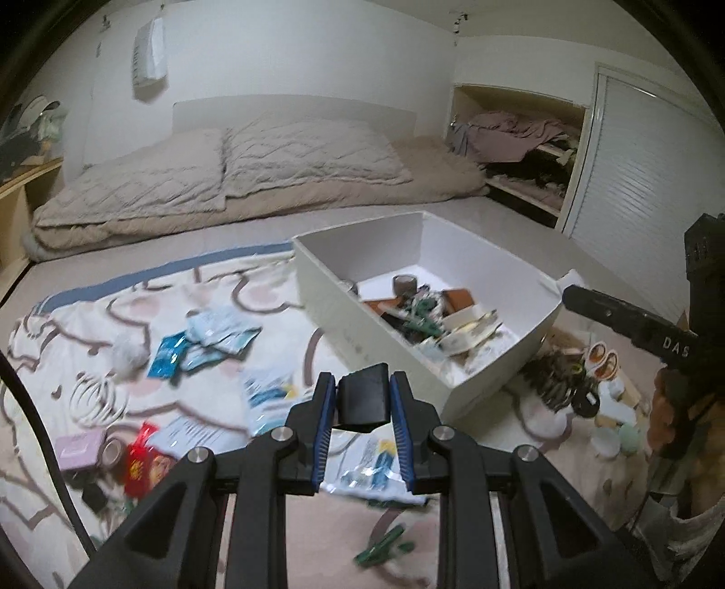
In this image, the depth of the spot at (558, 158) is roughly 80.6 cm.
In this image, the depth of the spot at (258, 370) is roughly 31.3 cm.
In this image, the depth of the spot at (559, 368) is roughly 31.1 cm.
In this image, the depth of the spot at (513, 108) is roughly 108.9 cm.
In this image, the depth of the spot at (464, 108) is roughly 121.8 cm.
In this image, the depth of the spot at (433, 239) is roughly 50.0 cm.
